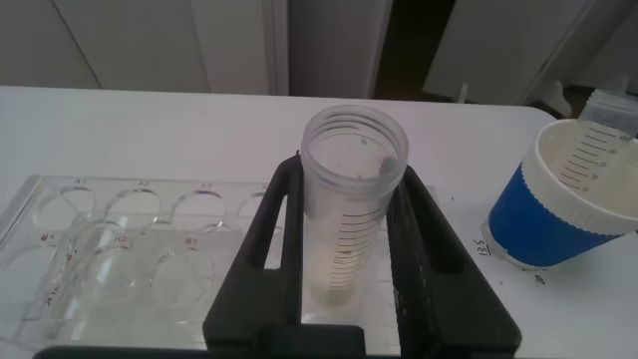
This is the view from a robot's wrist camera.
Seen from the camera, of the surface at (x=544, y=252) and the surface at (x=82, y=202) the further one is the surface at (x=544, y=252).
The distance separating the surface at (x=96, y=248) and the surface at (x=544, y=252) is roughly 27.4 cm.
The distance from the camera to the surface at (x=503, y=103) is 135.3 cm.
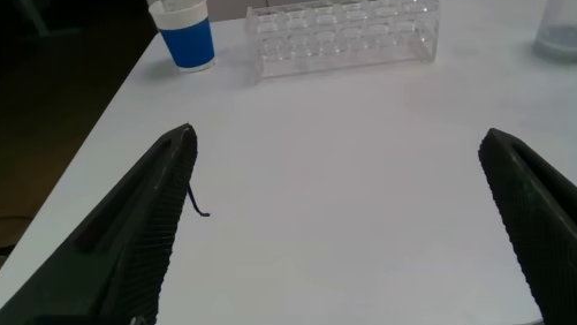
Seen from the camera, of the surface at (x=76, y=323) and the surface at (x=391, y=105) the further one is the surface at (x=391, y=105).
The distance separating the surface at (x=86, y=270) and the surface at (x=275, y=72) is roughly 44.9 cm.
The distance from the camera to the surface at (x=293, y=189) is 34.3 cm.
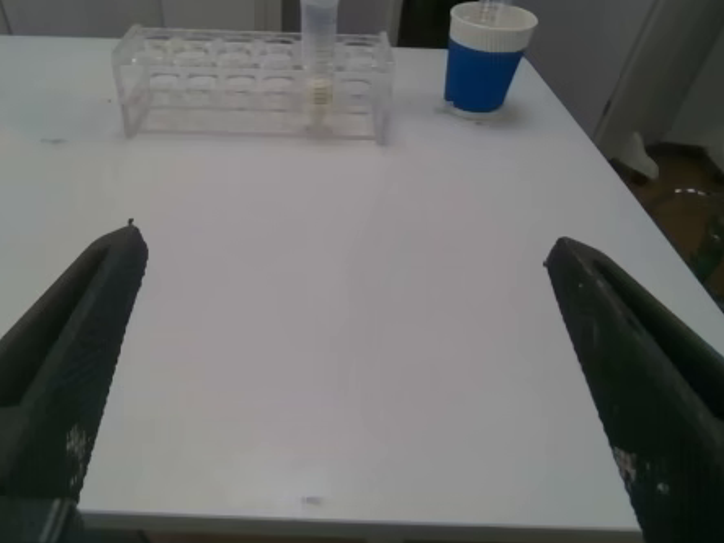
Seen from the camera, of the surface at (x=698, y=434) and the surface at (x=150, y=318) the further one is the surface at (x=150, y=318).
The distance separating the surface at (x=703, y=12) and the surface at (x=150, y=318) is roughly 185.2 cm.
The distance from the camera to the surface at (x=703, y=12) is 160.0 cm.
